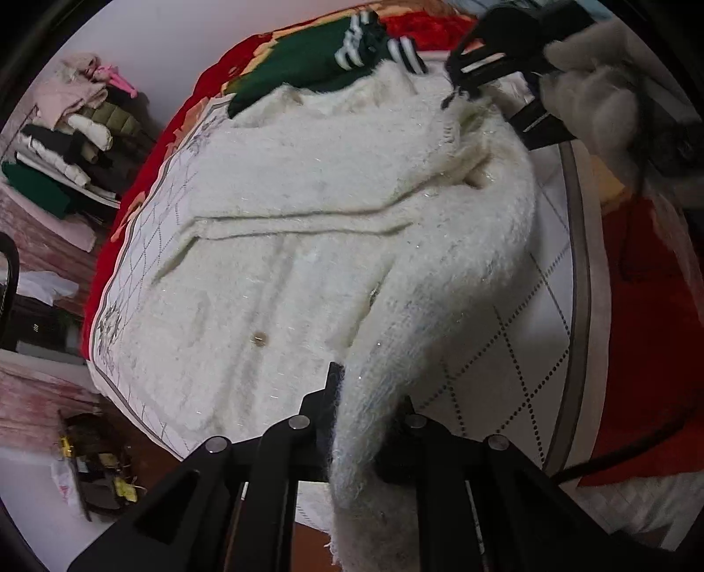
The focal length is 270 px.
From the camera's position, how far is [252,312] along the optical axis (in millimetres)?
271

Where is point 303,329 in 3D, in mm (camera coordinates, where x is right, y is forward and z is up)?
(-47, 245, -29)

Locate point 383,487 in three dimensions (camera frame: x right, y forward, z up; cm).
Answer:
(1.0, 7.3, -6.3)

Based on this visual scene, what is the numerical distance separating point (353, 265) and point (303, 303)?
60 millimetres

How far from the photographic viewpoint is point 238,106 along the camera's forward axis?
0.372 meters

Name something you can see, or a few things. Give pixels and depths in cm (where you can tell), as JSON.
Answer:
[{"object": "small round button", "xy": [259, 338], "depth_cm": 25.6}, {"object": "red patterned blanket", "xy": [651, 361]}, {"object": "fluffy white knitted cardigan", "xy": [308, 247], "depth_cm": 26.9}]

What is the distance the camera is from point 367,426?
0.074 m

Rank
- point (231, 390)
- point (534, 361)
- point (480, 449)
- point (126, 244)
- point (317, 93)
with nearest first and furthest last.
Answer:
point (480, 449)
point (534, 361)
point (231, 390)
point (317, 93)
point (126, 244)

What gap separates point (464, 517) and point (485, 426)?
0.154 m

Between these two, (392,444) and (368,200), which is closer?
(392,444)

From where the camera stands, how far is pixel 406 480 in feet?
0.227

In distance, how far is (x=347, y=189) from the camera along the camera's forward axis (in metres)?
0.246

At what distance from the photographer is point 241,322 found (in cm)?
27.0

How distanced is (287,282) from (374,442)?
0.219m

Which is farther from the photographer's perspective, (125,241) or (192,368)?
(125,241)

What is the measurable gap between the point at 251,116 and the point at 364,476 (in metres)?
0.481

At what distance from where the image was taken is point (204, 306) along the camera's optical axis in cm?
29.8

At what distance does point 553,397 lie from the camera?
6.10 inches
